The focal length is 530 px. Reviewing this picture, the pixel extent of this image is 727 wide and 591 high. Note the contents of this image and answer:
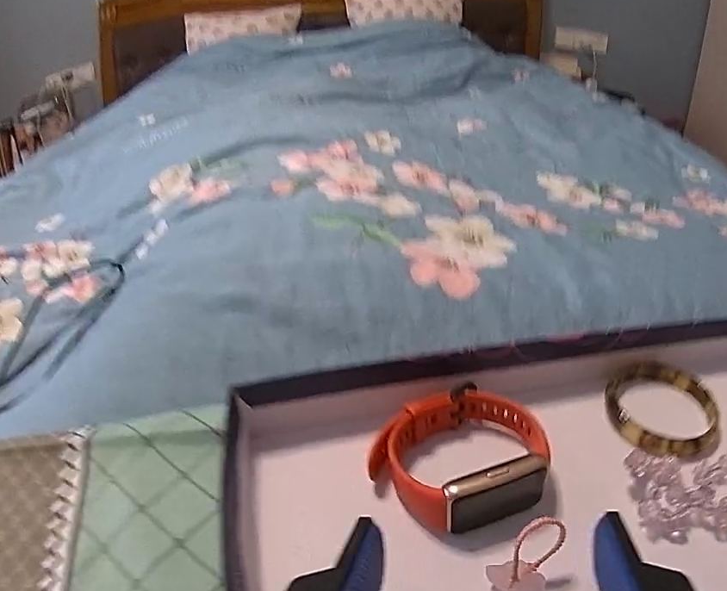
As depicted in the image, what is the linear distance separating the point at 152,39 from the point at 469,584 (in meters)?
2.211

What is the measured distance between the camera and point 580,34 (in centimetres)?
201.5

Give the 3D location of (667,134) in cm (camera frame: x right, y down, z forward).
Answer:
(67.8, -40.9, 105.8)

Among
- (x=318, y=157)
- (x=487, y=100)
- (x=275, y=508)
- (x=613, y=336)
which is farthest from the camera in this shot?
(x=487, y=100)

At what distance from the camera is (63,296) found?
58.9 centimetres

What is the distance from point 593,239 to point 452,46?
133.3cm

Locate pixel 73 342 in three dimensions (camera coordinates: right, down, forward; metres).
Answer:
(-0.274, 0.030, 0.443)

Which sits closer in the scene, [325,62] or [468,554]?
[468,554]

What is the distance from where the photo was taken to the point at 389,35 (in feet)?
5.503

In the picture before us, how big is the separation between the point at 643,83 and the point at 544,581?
101.82 inches

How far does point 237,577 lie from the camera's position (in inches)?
6.10

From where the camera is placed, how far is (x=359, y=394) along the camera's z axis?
0.223 meters

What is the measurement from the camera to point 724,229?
2.088 feet

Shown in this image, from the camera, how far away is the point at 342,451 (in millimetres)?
219

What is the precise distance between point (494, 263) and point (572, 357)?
258mm

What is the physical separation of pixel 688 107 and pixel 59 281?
8.793 feet

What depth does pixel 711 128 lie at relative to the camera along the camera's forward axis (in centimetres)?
202.5

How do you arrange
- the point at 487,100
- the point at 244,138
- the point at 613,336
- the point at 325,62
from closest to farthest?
the point at 613,336 < the point at 244,138 < the point at 487,100 < the point at 325,62

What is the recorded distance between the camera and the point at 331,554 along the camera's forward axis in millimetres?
178

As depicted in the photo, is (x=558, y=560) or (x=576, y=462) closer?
(x=558, y=560)

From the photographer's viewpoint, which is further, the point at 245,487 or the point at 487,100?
the point at 487,100

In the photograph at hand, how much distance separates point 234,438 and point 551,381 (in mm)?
145

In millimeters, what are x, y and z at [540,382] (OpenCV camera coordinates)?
(82, 40, 234)
